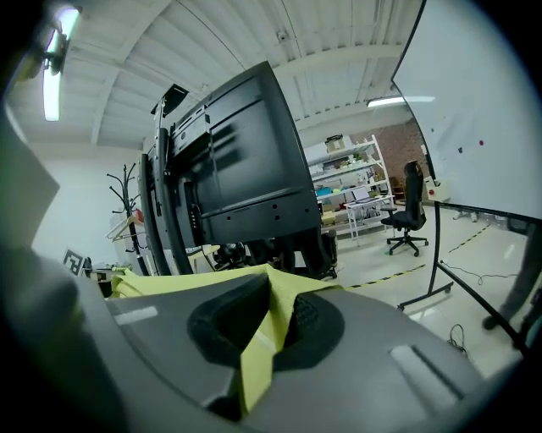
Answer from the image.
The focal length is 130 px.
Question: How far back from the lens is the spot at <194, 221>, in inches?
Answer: 17.9 inches

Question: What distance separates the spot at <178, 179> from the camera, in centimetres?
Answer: 45.3 centimetres

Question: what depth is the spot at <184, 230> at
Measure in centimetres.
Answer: 46.0 centimetres

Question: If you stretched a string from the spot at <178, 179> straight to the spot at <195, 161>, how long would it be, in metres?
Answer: 0.105 metres

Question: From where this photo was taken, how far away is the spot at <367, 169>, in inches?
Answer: 99.7 inches

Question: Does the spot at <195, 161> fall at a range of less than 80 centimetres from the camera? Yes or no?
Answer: yes

